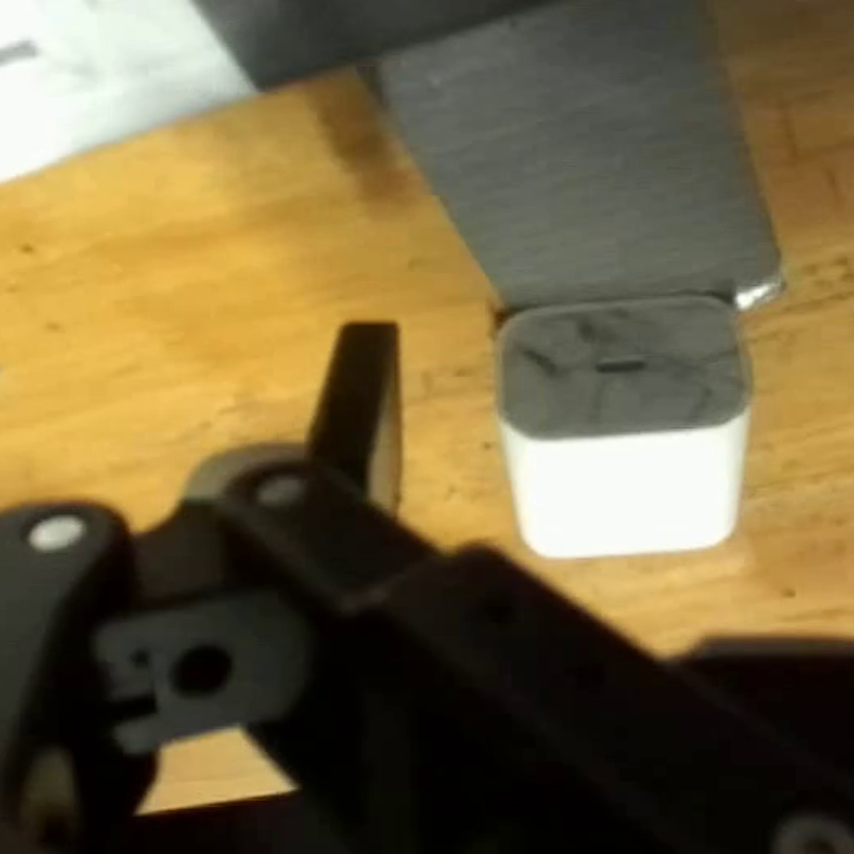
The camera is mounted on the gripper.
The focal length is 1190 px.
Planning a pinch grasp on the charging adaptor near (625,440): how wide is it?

about 1.6 inches

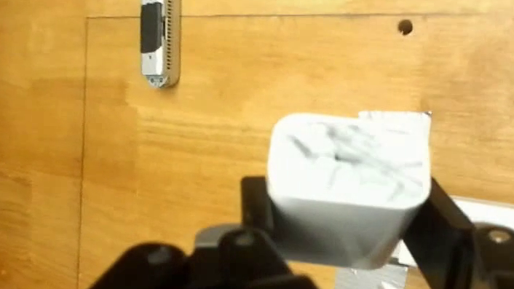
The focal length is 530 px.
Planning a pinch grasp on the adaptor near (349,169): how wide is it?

about 1.7 inches

